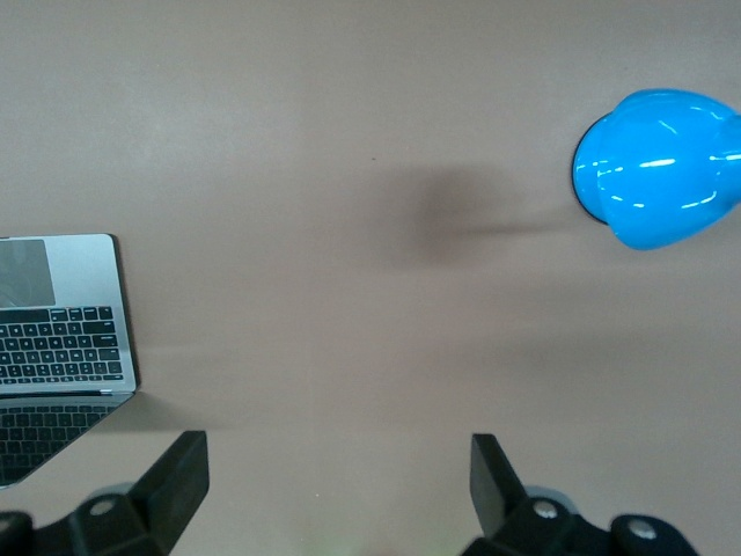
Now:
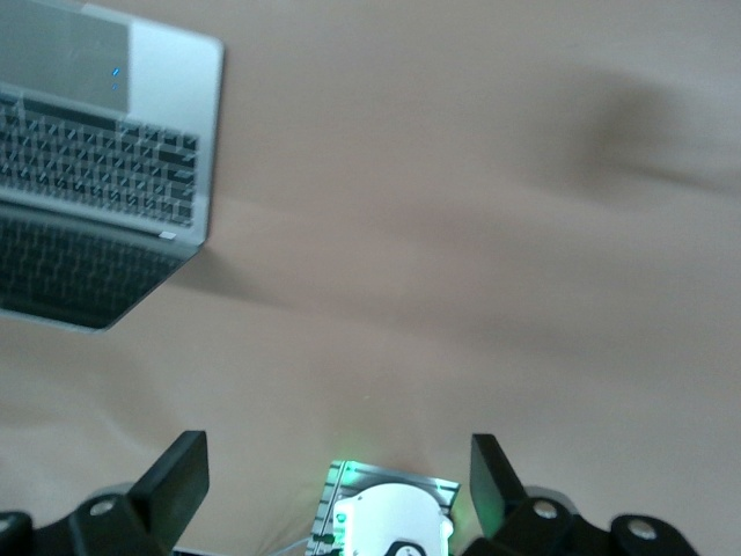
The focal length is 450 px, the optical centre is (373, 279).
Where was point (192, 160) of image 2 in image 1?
[111, 324]
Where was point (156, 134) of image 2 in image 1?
[78, 314]
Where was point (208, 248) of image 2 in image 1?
[143, 392]
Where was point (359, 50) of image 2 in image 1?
[213, 209]
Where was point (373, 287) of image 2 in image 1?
[287, 390]
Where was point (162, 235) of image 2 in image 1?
[102, 391]
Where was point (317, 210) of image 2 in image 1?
[220, 337]
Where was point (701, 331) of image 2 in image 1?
[597, 351]
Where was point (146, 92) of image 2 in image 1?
[64, 284]
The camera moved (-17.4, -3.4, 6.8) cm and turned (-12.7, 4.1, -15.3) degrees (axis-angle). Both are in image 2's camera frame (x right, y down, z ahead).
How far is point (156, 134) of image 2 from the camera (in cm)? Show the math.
Match in image 1: (78, 314)
Lens distortion: small
Corrected for the turn = (78, 314) rotated by (12.7, -4.1, 15.3) degrees = (36, 123)
Parallax in x = 36 - 156 = -120 px
Pixels from centre = 36 - 373 = -337 px
Depth = (focal length * move right - pixels from centre * move ahead) / parallax = (450 * (-17.4) - (-337) * 6.8) / (-120) = (-7830 - (-2291.6)) / (-120) = -5538.4 / (-120) = 46.2 cm
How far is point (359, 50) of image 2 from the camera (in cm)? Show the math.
Match in image 1: (213, 209)
Lens distortion: small
Corrected for the turn = (213, 209) rotated by (12.7, -4.1, 15.3) degrees = (204, 49)
Parallax in x = 204 - 359 = -155 px
Pixels from centre = 204 - 373 = -169 px
Depth = (focal length * move right - pixels from centre * move ahead) / parallax = (450 * (-17.4) - (-169) * 6.8) / (-155) = (-7830 - (-1149.2)) / (-155) = -6680.8 / (-155) = 43.1 cm
